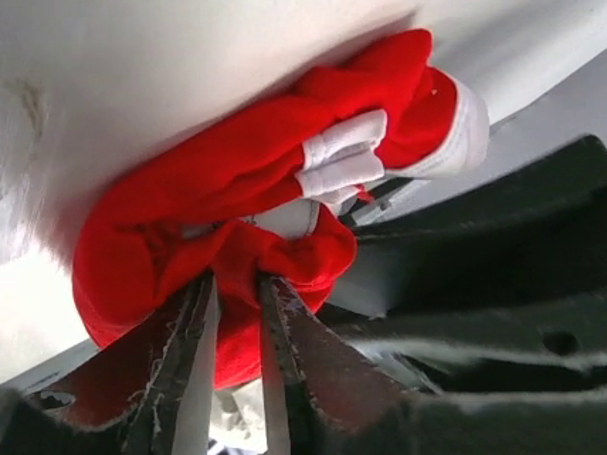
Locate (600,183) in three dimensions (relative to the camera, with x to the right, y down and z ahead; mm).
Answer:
(100, -15, 216)

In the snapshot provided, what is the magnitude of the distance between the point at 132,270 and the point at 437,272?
11.8 cm

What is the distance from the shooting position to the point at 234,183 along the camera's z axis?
0.136 m

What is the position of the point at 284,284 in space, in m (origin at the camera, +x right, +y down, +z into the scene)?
(-0.004, 0.012, 0.127)

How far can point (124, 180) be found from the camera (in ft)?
0.428

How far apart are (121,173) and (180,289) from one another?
0.098ft

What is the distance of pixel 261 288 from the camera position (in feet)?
0.411

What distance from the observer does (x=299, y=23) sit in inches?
4.60

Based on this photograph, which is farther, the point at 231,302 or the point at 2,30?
the point at 231,302

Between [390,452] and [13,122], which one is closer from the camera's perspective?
[390,452]

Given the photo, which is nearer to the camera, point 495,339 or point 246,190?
point 246,190

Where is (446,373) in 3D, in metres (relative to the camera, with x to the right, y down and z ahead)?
(0.049, 0.050, 0.217)

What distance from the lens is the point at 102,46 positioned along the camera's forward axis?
8.5 centimetres

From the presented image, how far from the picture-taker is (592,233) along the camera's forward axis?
0.691 feet

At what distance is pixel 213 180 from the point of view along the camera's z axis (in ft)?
0.428

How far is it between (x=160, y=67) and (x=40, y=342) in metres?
0.179

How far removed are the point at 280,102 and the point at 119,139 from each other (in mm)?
39

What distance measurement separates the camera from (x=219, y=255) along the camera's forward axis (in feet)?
0.459

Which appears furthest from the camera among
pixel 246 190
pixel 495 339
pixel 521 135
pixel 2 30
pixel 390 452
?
pixel 521 135

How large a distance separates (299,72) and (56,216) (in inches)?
2.49

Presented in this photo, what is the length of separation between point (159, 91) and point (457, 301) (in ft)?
0.454

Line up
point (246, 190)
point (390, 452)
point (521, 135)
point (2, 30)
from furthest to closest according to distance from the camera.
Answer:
point (521, 135) > point (246, 190) > point (2, 30) > point (390, 452)

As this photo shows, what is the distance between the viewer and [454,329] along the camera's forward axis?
0.659 ft
